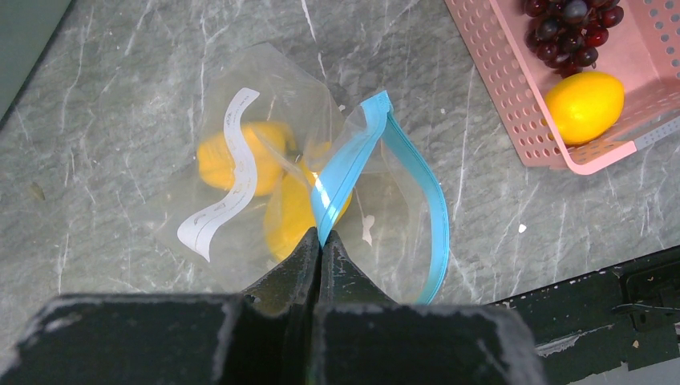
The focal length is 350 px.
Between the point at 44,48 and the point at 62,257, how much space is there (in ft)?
0.705

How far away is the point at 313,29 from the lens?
1.206 feet

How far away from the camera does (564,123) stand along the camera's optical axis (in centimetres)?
33.5

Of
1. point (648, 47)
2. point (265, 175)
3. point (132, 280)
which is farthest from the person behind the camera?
point (648, 47)

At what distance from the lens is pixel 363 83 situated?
37.3cm

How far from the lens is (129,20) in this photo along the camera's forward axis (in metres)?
0.354

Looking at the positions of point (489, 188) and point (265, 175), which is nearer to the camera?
point (265, 175)

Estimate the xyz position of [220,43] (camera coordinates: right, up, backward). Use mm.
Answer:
(-125, 159, -361)

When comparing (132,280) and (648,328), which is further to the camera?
(648,328)

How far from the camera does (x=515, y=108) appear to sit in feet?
1.118

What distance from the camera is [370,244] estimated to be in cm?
38.0

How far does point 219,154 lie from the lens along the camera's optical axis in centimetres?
31.0

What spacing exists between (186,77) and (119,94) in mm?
70

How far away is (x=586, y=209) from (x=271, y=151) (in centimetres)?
36.2

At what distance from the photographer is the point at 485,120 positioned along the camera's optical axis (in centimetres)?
38.4

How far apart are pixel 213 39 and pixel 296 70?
0.092 meters

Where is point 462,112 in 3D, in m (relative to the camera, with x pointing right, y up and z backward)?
(0.136, 0.091, -0.382)

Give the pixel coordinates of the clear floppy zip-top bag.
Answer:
(272, 96)
